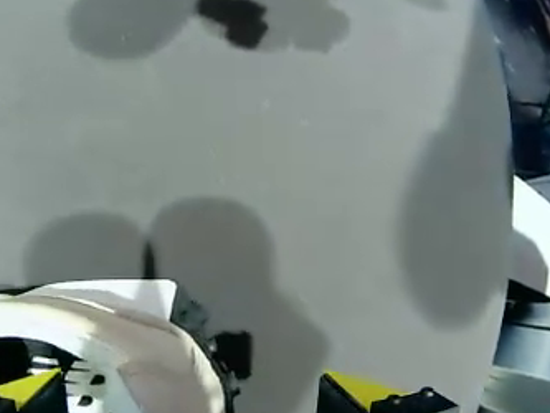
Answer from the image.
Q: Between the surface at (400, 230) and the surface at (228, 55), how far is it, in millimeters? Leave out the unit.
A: 160
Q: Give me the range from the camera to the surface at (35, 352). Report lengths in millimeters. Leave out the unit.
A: 117
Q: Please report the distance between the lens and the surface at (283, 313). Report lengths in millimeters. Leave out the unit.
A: 195
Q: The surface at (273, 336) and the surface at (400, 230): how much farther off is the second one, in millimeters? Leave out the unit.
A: 39
